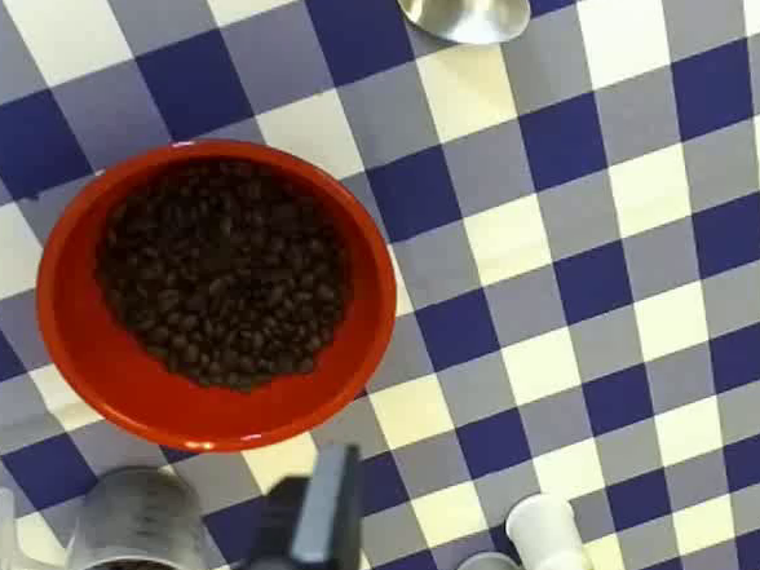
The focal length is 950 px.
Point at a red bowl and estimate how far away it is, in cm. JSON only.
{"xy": [186, 415], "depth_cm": 48.1}
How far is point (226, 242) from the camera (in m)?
0.456
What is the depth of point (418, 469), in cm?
57.5
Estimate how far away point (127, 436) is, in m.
0.528
